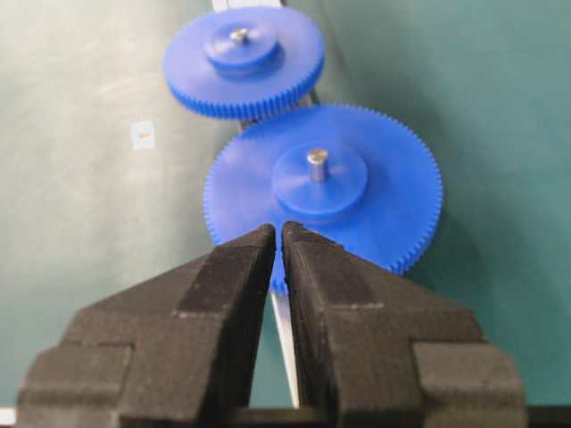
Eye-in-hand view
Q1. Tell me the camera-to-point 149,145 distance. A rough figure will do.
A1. approx. 0.48 m

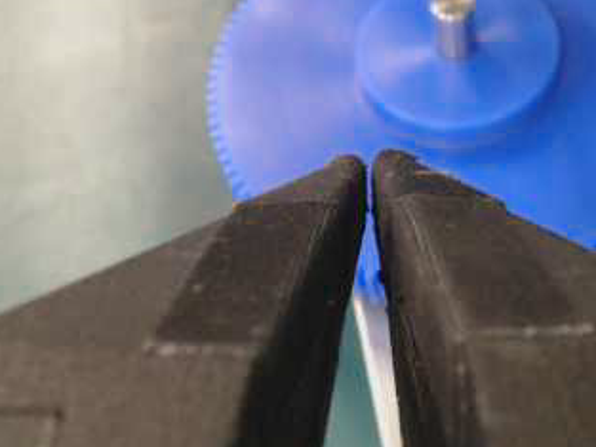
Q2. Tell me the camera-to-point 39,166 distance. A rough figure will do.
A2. approx. 0.44 m

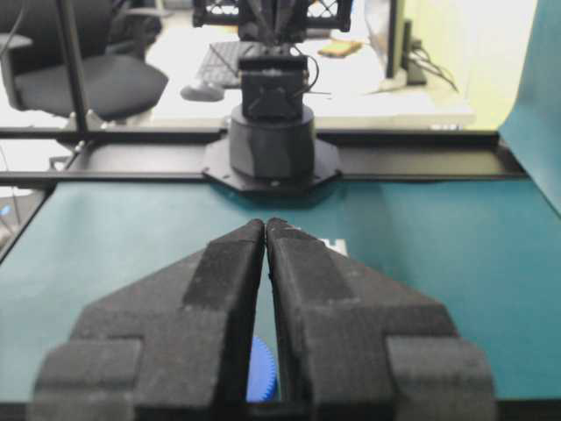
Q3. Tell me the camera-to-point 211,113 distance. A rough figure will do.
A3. approx. 1.10 m

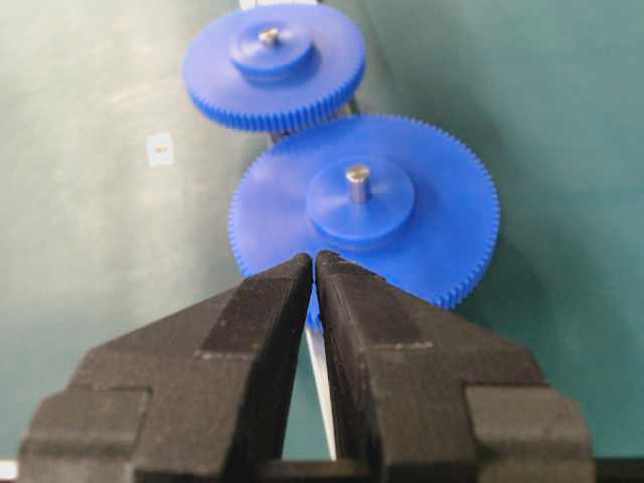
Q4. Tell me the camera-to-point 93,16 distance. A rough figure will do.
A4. approx. 0.59 m

